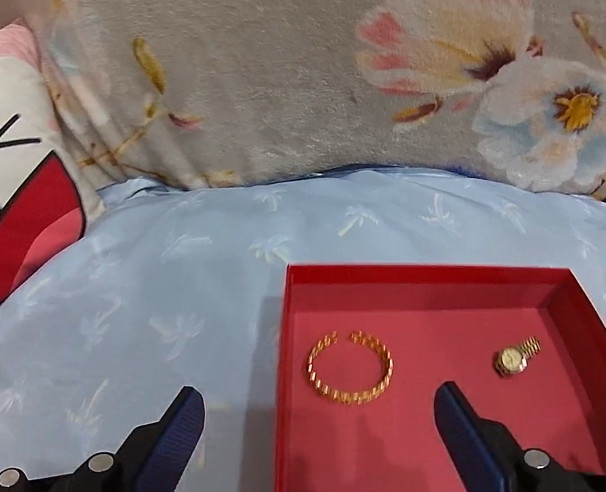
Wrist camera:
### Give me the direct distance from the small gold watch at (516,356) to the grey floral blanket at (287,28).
348 millimetres

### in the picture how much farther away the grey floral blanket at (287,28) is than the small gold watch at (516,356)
80 millimetres

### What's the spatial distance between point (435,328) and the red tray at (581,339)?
129 millimetres

